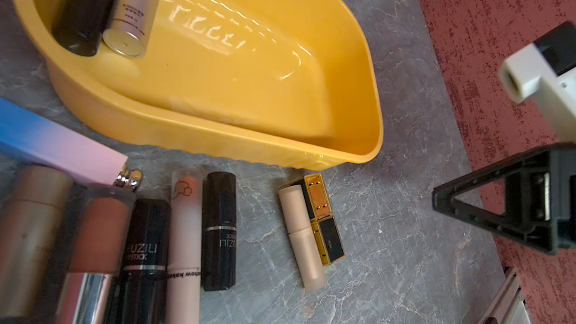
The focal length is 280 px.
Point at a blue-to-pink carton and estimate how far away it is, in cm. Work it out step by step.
Pixel: (27, 131)
Edge pixels: (17, 155), (36, 114)
Size in the image = sqrt((36 - 17)^2 + (155 - 114)^2) = 45 px
Real size: about 2.1 cm
Distance from the camera = focal length * real size / size in the image = 280 * 2.1 / 45 = 13.1 cm
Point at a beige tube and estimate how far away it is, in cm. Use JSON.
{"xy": [305, 241], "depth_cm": 23.9}
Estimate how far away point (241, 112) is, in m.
0.241
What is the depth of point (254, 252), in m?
0.222
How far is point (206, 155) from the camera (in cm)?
21.4
